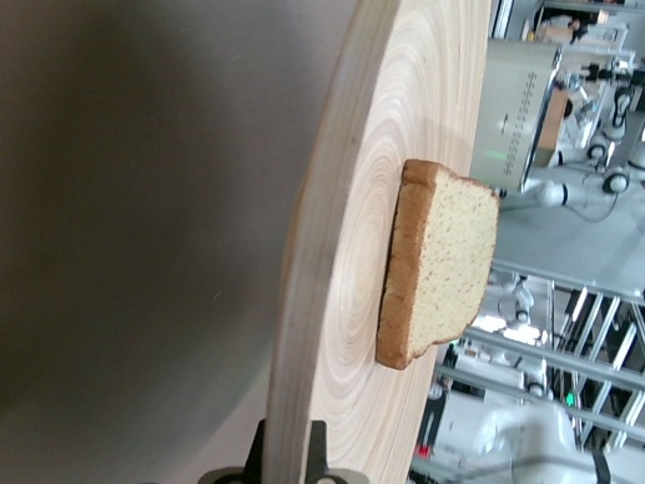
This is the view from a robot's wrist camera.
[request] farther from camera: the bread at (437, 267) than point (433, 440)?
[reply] No
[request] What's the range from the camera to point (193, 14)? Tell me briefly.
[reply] About 23.2 centimeters.
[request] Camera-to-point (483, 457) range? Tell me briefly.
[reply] About 86.6 centimeters from the camera.
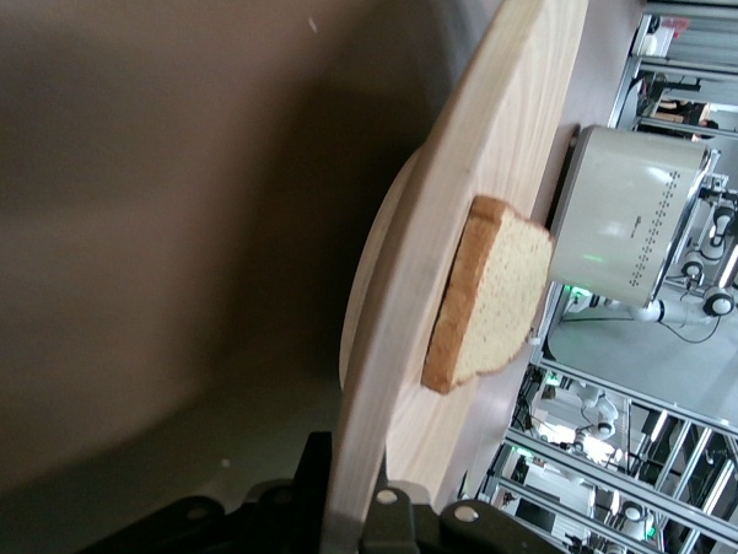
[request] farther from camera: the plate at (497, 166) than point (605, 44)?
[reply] No
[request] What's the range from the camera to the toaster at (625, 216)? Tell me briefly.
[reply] About 66.2 centimeters.
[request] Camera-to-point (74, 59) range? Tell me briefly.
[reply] About 8.5 centimeters from the camera.
